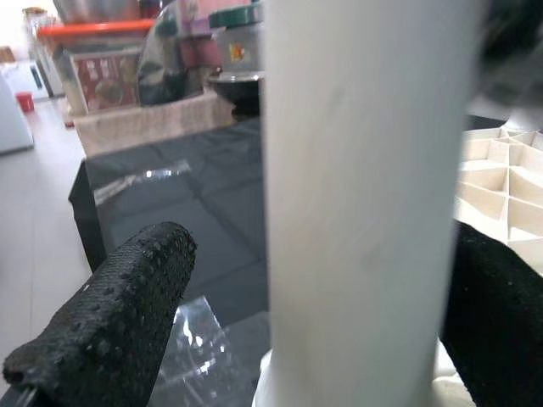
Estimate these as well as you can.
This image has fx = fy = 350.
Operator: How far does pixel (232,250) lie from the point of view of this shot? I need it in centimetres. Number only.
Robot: 40.3
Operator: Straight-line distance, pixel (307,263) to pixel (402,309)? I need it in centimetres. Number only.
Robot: 2.2
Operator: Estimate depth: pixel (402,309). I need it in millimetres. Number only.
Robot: 69
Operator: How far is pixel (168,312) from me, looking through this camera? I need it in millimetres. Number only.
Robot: 79
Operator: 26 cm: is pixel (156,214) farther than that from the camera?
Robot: yep
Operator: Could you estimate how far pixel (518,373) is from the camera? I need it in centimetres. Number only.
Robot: 6.0
